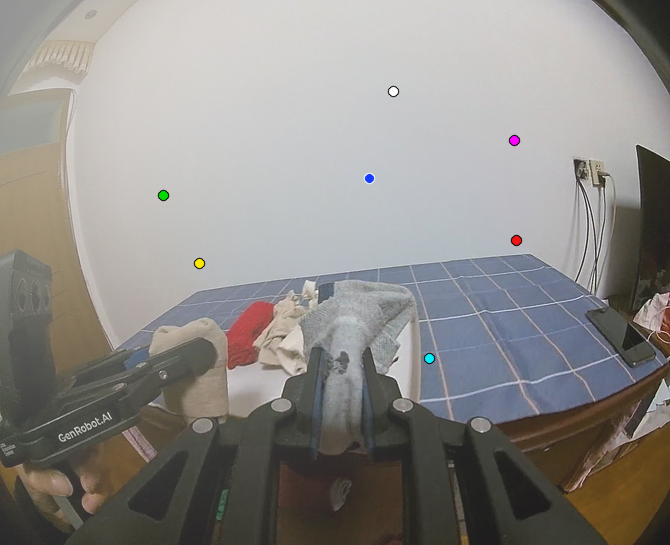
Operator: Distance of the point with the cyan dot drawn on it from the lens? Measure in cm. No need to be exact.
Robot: 32 centimeters
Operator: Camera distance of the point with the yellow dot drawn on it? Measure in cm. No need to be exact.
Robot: 86 centimeters
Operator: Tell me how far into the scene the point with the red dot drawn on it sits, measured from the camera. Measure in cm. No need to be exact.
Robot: 66 centimeters
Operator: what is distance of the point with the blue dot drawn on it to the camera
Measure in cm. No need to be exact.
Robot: 67 centimeters
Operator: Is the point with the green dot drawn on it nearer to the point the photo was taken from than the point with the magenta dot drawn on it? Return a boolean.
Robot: False
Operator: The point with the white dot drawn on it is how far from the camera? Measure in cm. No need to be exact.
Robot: 56 centimeters
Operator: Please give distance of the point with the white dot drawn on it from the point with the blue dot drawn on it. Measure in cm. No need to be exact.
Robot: 28 centimeters
